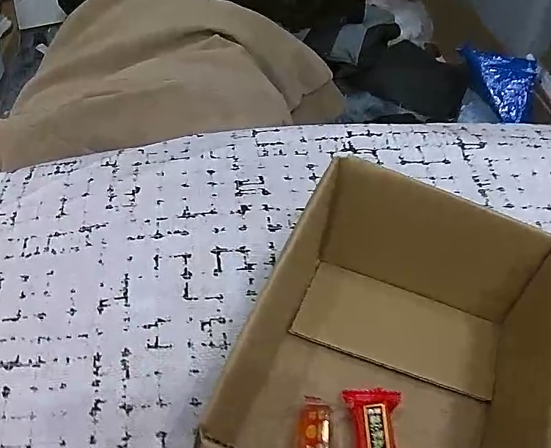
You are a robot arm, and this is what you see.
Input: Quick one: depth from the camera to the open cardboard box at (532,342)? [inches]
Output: 11.6 inches
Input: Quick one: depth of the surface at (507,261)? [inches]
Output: 13.2 inches
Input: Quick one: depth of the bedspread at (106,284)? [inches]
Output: 15.2 inches
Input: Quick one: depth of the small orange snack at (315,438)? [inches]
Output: 11.1 inches
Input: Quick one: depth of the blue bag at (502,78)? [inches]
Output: 44.6 inches
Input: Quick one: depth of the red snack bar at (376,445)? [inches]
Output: 11.2 inches
